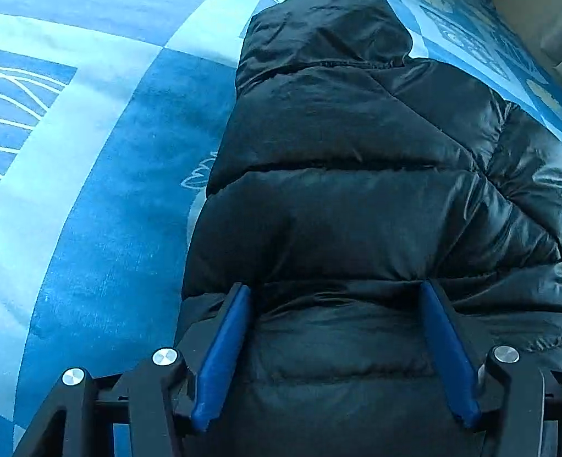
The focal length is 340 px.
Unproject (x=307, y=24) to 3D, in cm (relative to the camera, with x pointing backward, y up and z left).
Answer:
(-14.7, 10.2, -1.0)

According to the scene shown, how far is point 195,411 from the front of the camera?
0.064m

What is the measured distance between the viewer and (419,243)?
0.109m

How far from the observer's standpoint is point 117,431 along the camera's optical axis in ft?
0.315

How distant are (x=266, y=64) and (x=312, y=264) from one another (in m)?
0.098

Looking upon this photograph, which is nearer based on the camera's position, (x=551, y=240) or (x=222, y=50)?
(x=551, y=240)

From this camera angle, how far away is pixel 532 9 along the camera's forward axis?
0.752 meters

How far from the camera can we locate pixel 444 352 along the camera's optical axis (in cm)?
8.1

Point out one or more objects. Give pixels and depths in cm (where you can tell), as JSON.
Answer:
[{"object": "black puffy jacket", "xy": [386, 190], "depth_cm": 11.3}, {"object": "bed", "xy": [29, 146]}]

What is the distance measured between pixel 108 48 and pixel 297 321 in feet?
0.668

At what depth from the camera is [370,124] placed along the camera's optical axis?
11.9cm

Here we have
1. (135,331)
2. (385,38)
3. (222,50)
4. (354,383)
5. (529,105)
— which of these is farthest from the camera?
(529,105)

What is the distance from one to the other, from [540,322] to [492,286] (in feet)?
0.086

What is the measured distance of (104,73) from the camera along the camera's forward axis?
0.169 meters

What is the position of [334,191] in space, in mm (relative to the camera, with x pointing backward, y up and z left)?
(-113, 13, -18)

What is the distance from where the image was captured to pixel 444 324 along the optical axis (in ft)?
0.278

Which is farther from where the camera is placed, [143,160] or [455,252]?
[143,160]

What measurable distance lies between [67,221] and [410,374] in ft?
0.475
